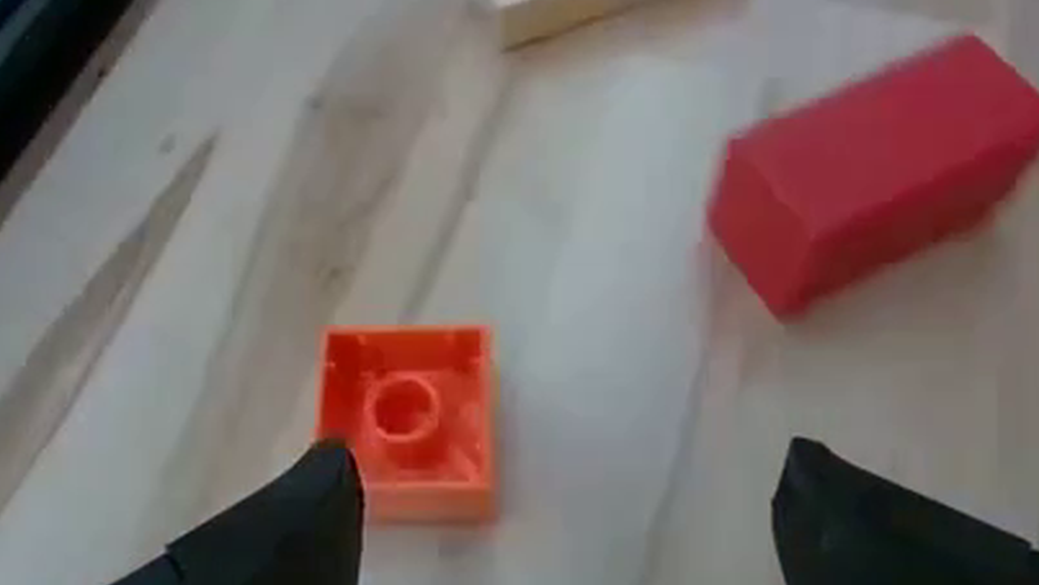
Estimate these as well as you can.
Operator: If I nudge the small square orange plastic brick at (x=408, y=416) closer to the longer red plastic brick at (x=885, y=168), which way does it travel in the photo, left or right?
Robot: Right
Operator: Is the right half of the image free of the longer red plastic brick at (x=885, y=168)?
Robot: No
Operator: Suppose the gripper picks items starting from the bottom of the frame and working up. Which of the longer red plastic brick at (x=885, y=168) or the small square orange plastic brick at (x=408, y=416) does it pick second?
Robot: The longer red plastic brick
